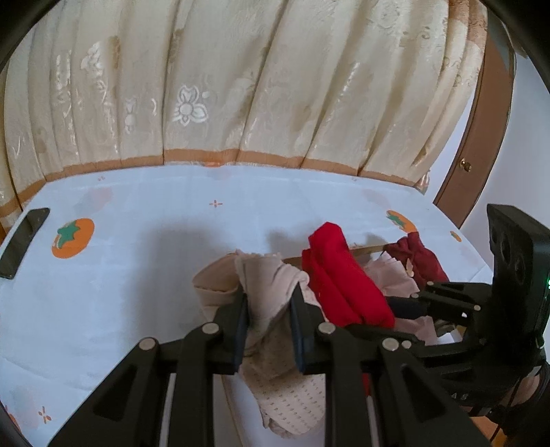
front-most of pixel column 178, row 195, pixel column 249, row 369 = pixel column 249, row 369
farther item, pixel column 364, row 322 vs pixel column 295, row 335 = pixel column 364, row 322
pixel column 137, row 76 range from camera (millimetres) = 231
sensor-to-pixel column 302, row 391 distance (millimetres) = 95
